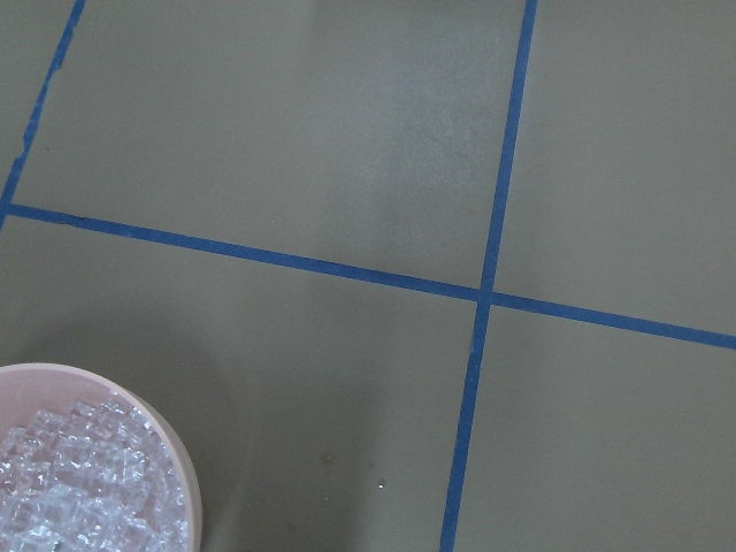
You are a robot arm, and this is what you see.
(1) Range to the spot at pixel column 332, row 198?
A. 43.7 cm
B. 86.1 cm
C. 334.3 cm
D. 169.6 cm
Solution: A
(2) Range to the spot at pixel column 268, row 59?
A. 46.7 cm
B. 79.5 cm
Solution: A
(3) Range to the spot at pixel column 147, row 459?
A. 21.1 cm
B. 35.8 cm
Solution: B
(4) Range to the spot at pixel column 584, row 303?
A. 62.9 cm
B. 41.3 cm
Solution: B
(5) Range to the spot at pixel column 140, row 523?
A. 17.9 cm
B. 9.2 cm
C. 35.0 cm
Solution: C
(6) Range to the spot at pixel column 36, row 373?
A. 5.3 cm
B. 17.8 cm
C. 9.7 cm
D. 32.7 cm
Solution: D
(7) Find the depth of the spot at pixel column 372, row 138.
A. 26.2 cm
B. 44.8 cm
Solution: B
(8) Determine the distance from the spot at pixel column 584, row 303 to the spot at pixel column 140, row 523.
A. 21.3 cm
B. 35.4 cm
Solution: B
